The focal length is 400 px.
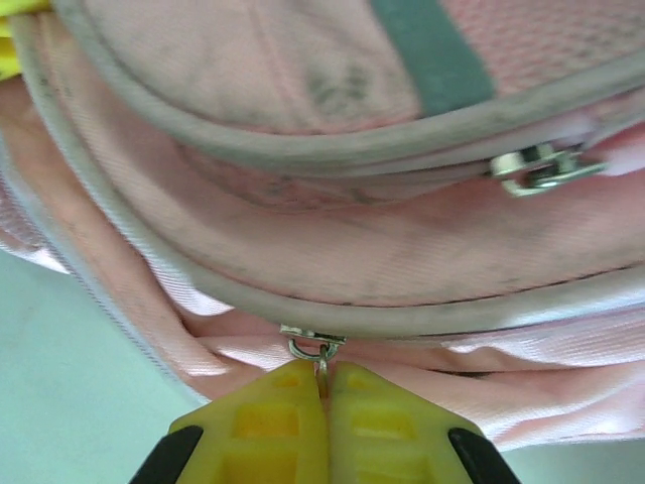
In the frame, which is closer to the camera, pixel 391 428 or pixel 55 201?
pixel 391 428

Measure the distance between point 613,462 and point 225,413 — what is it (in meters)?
0.178

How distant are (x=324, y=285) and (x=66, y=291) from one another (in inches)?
7.40

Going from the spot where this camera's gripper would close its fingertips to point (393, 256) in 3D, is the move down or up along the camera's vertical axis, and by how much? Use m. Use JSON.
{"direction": "up", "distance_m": 0.031}

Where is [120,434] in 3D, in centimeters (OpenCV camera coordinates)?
(-10.0, 9.6, 19.6)

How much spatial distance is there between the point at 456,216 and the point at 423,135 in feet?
0.065

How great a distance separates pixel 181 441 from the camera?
60 millimetres

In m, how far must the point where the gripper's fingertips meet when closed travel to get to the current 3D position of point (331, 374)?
0.011

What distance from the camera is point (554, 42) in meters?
0.060

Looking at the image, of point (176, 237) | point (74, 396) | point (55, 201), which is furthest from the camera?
point (74, 396)

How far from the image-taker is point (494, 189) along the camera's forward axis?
7.4 centimetres

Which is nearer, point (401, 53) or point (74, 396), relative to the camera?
point (401, 53)

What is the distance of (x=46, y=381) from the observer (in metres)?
0.205

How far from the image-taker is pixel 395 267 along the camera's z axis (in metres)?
0.076

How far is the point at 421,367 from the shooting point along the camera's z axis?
0.109 meters

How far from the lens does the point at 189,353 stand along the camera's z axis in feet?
0.373

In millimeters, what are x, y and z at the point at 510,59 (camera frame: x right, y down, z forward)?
(30, -29, 62)

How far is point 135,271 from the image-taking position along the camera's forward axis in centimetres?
11.1

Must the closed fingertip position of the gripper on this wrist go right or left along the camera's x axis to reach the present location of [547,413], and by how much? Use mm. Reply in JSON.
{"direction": "right", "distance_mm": 58}

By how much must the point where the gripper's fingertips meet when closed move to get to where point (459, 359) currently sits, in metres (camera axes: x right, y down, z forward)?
(0.036, -0.002, 0.012)

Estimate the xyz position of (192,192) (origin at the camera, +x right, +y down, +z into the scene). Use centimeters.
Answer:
(-2.9, -1.1, 8.9)

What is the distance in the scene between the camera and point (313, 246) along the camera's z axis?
8.2 cm

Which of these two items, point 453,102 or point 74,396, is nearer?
point 453,102

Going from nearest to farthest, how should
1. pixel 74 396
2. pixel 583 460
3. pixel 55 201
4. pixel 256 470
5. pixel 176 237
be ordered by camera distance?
pixel 256 470
pixel 176 237
pixel 55 201
pixel 583 460
pixel 74 396

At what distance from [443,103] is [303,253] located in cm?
3.8

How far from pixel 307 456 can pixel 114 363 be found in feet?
0.588
